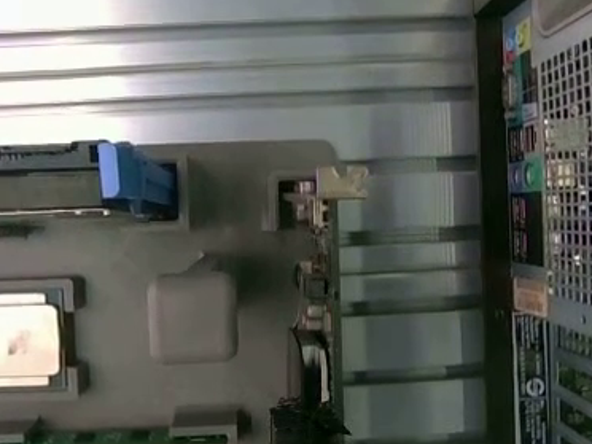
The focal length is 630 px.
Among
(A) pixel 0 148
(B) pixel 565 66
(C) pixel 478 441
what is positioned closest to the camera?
(A) pixel 0 148

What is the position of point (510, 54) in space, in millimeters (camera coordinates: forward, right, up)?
(335, 112, 88)

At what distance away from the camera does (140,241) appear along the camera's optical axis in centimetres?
34.3

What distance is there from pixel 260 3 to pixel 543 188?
18.1 centimetres

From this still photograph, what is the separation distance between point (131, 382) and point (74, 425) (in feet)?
0.129

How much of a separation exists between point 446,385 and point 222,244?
5.98 inches

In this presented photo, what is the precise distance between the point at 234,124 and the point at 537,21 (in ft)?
0.534

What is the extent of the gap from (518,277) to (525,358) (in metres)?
0.047

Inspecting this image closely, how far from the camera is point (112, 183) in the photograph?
186 millimetres

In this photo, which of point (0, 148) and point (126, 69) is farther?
point (126, 69)

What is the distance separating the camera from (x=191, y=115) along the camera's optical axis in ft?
1.152

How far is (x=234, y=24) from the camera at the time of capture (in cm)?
35.2

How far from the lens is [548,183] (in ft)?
0.992

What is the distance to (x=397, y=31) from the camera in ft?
1.170

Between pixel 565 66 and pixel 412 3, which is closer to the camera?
pixel 565 66

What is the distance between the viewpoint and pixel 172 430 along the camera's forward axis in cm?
32.2

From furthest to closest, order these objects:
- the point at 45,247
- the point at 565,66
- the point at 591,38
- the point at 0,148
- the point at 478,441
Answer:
the point at 478,441
the point at 45,247
the point at 565,66
the point at 591,38
the point at 0,148

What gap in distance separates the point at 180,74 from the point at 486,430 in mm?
267

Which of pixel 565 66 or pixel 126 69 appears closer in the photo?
pixel 565 66

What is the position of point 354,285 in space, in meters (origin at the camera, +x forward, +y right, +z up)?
(0.357, 0.033, -0.036)

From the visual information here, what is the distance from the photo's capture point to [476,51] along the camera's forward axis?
0.344 metres

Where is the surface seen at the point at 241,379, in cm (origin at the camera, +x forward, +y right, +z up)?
(34.8, -3.1, -8.8)

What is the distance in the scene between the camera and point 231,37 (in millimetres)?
352
